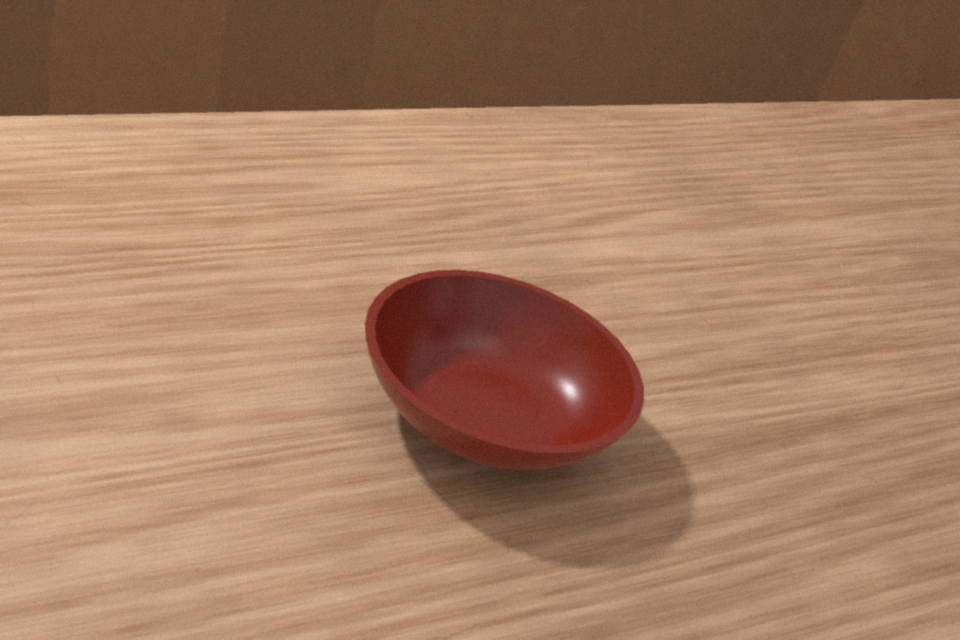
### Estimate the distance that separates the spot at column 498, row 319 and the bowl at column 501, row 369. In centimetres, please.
approximately 1.6 cm

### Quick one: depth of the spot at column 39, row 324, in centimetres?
approximately 44.8 cm

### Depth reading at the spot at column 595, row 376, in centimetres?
approximately 48.1 cm

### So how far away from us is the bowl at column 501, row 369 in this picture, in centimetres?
approximately 48.7 cm

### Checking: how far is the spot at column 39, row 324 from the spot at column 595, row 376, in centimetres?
approximately 16.4 cm

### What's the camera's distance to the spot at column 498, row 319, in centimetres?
approximately 49.3 cm

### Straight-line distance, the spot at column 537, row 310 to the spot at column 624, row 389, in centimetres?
approximately 4.2 cm

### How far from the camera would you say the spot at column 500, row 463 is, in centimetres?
approximately 43.4 cm

